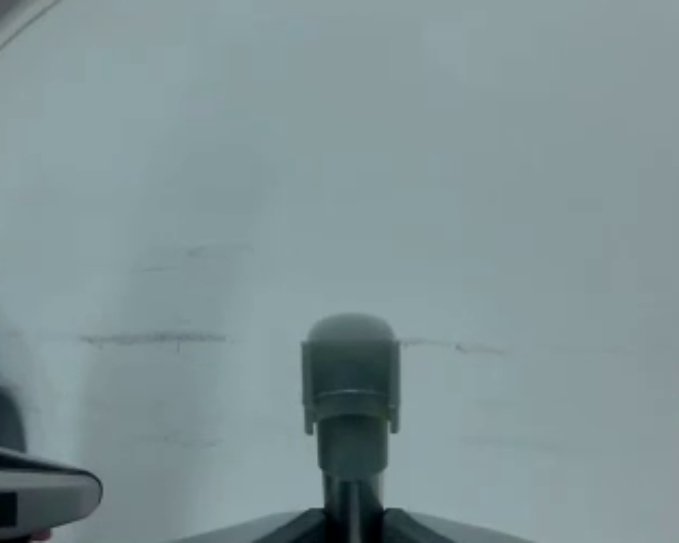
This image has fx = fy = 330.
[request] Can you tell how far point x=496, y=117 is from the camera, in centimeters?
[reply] Looks like 36.6 centimeters.
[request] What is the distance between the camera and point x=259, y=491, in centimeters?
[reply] It's about 32.1 centimeters away.
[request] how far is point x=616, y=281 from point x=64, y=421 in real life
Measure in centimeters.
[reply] roughly 78.4 centimeters
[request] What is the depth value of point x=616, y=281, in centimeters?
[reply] Estimated at 29.3 centimeters.
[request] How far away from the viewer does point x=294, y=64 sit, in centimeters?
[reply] Roughly 44.4 centimeters from the viewpoint.
